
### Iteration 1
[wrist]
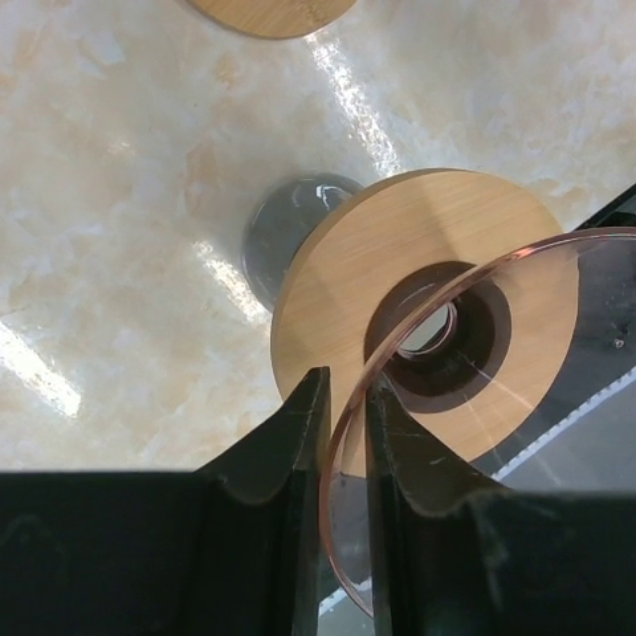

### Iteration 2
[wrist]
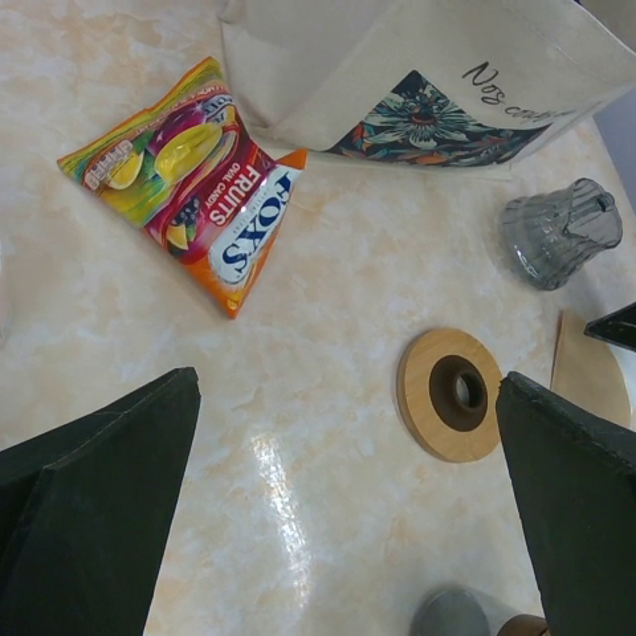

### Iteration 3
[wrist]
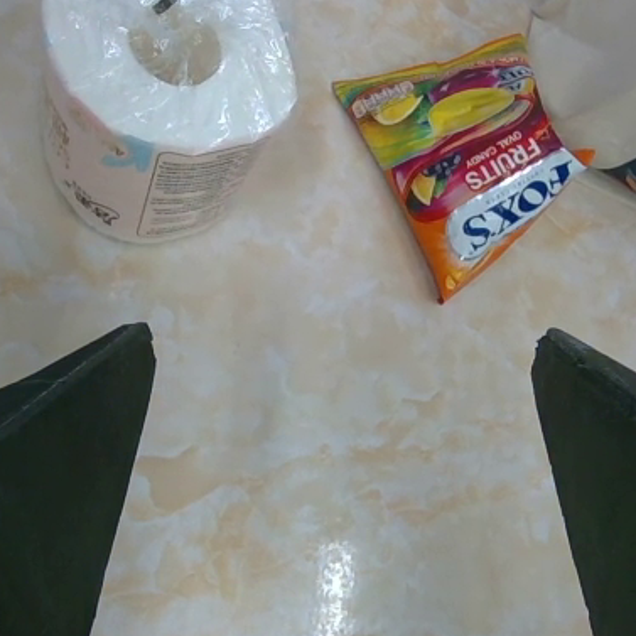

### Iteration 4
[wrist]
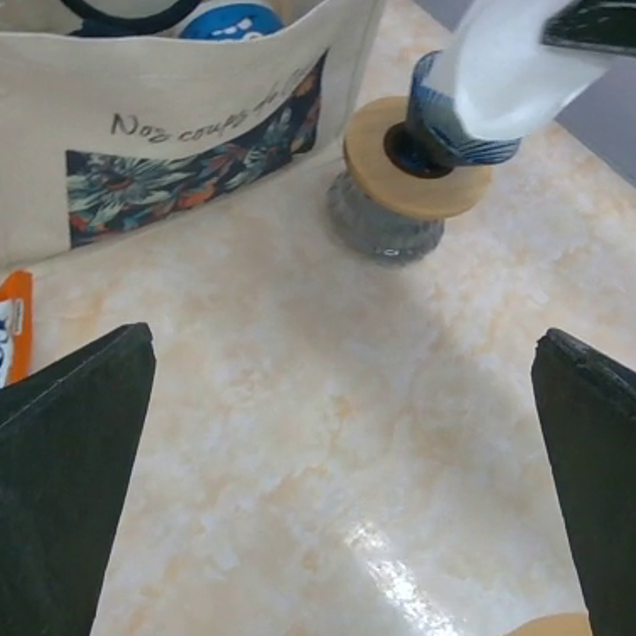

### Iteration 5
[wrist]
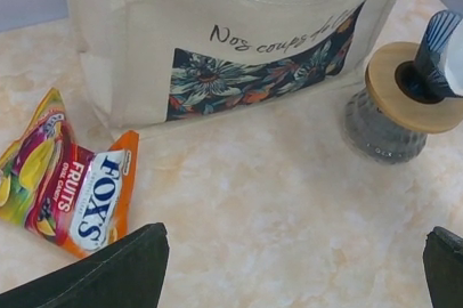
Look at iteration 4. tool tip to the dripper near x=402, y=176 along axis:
29.0 cm
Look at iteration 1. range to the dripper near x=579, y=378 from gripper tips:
8.8 cm
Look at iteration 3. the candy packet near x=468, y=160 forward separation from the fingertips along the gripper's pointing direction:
21.4 cm
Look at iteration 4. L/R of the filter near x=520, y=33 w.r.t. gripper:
right
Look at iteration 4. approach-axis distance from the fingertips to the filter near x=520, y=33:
25.0 cm
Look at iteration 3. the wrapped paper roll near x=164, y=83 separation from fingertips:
16.2 cm
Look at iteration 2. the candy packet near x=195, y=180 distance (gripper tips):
24.4 cm
